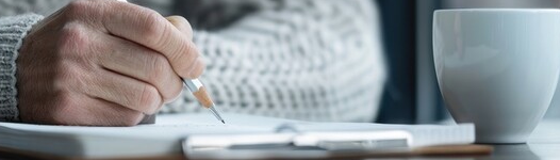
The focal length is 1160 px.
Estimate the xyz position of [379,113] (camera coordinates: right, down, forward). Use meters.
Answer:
(0.19, 0.06, 2.18)

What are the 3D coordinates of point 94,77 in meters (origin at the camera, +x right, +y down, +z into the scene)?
(-0.13, 0.00, 0.82)

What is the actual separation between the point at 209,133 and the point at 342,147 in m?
0.07

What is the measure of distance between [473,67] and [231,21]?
2.28 feet

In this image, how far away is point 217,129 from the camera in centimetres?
68

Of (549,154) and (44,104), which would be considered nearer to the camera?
(549,154)

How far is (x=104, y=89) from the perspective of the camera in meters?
0.81

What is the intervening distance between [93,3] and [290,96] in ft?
1.61

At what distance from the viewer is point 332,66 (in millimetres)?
1377

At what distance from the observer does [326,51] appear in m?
1.38

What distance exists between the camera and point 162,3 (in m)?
1.43

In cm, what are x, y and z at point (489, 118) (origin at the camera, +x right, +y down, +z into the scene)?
(14, 3, 78)

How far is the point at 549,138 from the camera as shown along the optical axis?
88cm

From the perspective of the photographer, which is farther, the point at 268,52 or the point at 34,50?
the point at 268,52

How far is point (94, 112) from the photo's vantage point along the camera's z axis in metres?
0.82

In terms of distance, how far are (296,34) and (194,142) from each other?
78cm

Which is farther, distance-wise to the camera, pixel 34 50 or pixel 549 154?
pixel 34 50

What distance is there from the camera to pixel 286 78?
4.25ft

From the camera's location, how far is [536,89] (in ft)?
2.57

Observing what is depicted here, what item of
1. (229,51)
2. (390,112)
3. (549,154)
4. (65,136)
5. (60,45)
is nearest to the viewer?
(65,136)

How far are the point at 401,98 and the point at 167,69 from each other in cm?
146

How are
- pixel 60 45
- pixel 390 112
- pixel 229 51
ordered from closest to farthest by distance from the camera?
pixel 60 45
pixel 229 51
pixel 390 112

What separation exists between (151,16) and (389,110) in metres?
1.46
